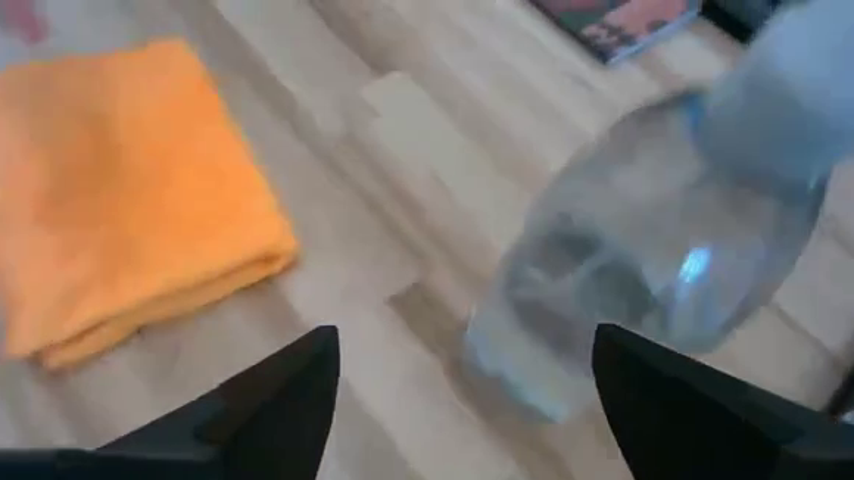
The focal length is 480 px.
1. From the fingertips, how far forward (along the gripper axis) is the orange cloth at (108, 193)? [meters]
0.194 m.
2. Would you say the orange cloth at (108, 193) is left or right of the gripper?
Left.
